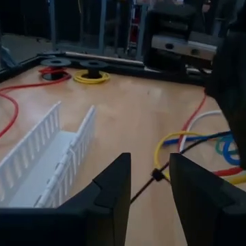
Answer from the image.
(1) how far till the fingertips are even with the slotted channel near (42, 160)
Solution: approx. 12.6 centimeters
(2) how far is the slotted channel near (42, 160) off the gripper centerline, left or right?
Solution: left by 11.4 centimeters
